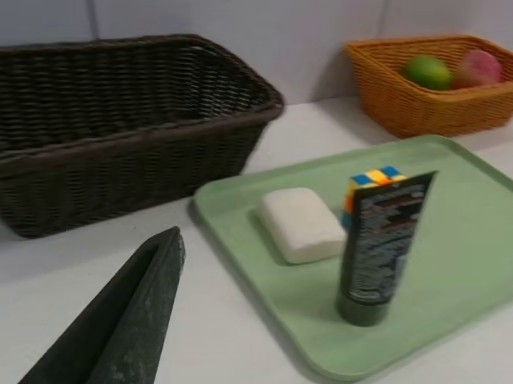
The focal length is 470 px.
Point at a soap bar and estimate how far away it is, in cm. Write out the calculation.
Pixel: (298, 218)
Edges: (274, 241), (328, 209)
Size in pixels = √((328 − 274)² + (241 − 209)²) = 63 px
Physical size ≈ 6.2 cm
Depth = focal length × physical size / size in pixels = 470 × 6.2 / 63 = 46.3 cm
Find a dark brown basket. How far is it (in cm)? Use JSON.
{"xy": [103, 141], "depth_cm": 36.1}
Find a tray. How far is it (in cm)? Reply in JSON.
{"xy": [465, 276], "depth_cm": 44.8}
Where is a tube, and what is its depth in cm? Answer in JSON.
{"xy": [388, 206], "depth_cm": 32.5}
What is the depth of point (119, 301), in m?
0.09
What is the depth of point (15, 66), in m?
0.45
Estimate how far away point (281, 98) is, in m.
0.46
